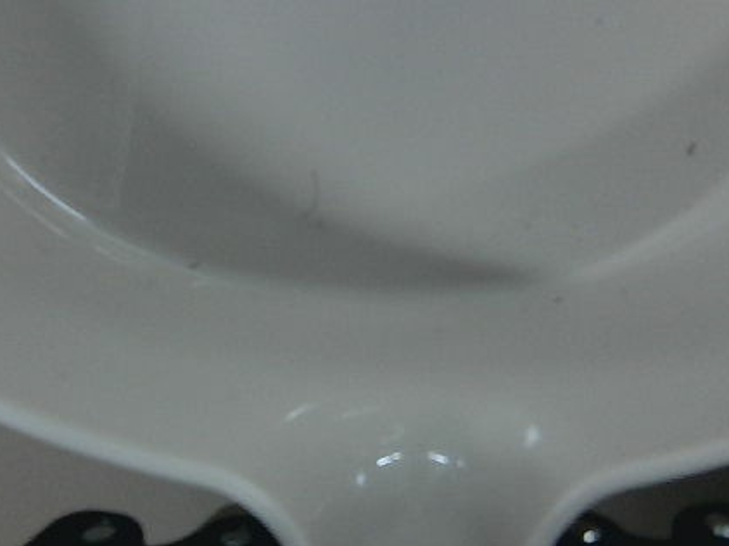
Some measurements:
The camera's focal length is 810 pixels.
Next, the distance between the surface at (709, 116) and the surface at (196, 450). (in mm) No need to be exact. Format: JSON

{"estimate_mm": 115}

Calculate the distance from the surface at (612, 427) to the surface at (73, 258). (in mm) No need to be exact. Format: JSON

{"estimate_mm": 103}

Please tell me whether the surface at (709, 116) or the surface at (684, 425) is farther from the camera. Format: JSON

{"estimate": "surface at (709, 116)"}

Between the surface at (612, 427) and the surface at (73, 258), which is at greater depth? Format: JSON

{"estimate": "surface at (73, 258)"}

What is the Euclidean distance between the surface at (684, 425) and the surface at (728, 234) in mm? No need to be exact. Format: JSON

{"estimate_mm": 44}

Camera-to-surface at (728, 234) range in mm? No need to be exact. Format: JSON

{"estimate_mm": 157}

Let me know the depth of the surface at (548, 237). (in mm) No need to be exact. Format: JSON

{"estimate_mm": 162}

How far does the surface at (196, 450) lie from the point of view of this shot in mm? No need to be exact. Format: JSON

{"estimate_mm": 131}

